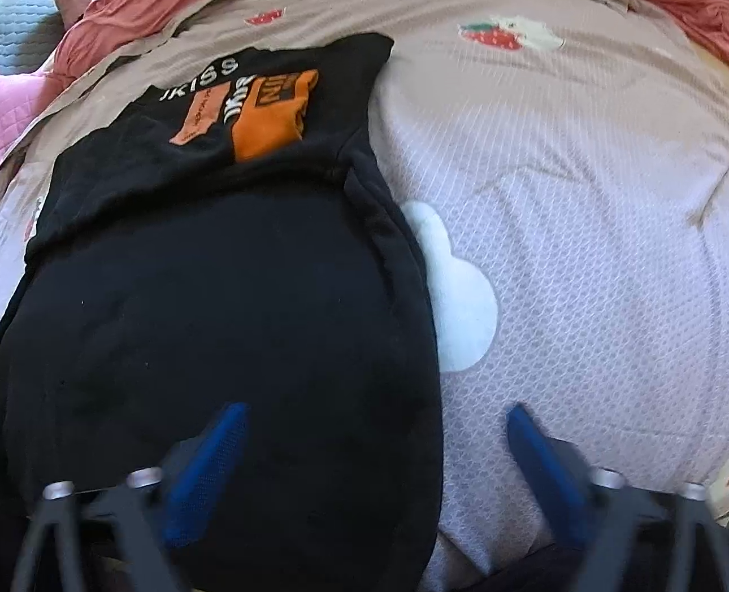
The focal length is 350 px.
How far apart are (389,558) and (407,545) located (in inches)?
0.43

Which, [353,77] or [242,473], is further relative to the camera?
[353,77]

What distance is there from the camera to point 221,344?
0.152 m

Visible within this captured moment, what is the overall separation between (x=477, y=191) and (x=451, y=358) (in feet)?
0.290

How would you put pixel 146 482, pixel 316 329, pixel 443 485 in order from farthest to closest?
pixel 316 329 > pixel 443 485 > pixel 146 482

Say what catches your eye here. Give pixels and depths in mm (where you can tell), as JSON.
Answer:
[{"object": "coral blanket", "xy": [718, 3]}, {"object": "white cloud", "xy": [458, 291], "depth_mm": 149}]

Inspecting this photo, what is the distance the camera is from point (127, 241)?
203 millimetres

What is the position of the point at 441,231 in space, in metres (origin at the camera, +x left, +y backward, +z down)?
(-0.036, -0.160, -0.031)

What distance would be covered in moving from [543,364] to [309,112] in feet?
0.688

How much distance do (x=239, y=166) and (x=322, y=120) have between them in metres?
0.061

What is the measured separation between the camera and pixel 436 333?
0.144m

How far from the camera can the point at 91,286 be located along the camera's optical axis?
7.50 inches

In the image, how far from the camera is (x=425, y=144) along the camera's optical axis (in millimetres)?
188

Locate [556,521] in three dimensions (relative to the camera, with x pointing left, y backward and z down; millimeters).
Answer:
(-47, -62, 55)

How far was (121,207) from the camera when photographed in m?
0.209

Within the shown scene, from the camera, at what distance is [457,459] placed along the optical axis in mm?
125

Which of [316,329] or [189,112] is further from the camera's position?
[189,112]

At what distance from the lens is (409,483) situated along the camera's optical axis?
0.115 metres
